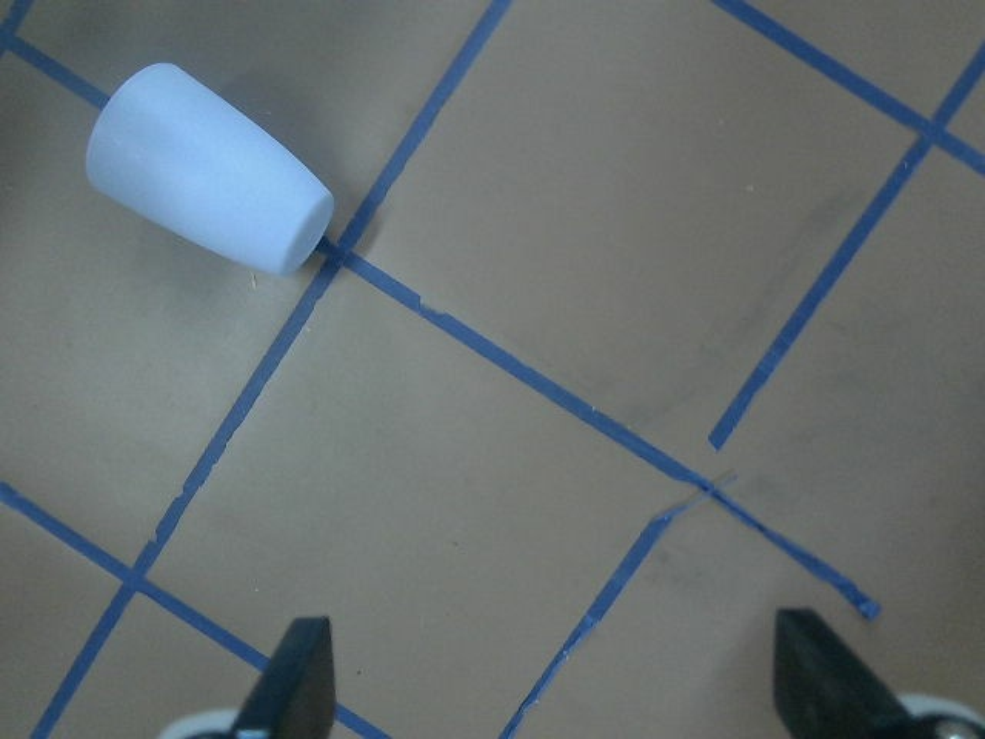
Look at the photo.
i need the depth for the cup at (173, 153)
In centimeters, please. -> 34.6 cm, roughly.
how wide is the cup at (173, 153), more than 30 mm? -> Yes
